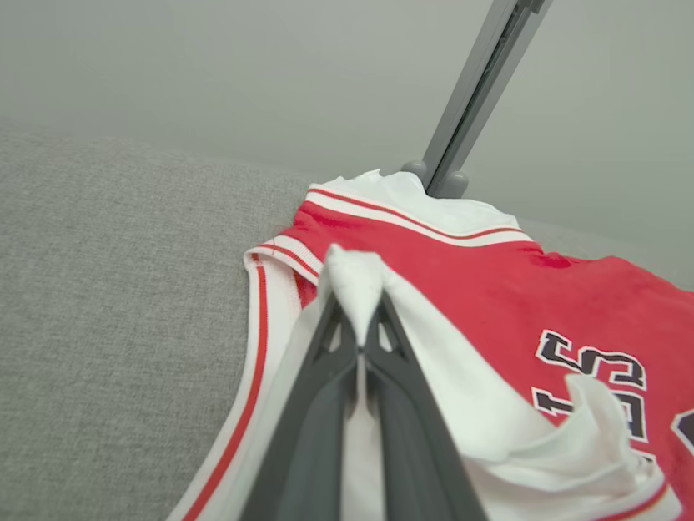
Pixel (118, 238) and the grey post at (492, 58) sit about 530 millimeters from each other.
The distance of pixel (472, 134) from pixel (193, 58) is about 398 millimeters.
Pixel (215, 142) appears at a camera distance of 604 millimeters.
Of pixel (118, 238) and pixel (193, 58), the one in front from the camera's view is pixel (118, 238).
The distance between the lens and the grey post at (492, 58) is 542 millimeters.
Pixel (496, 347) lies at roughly 199 millimeters from the camera.
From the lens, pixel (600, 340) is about 223 millimeters away.
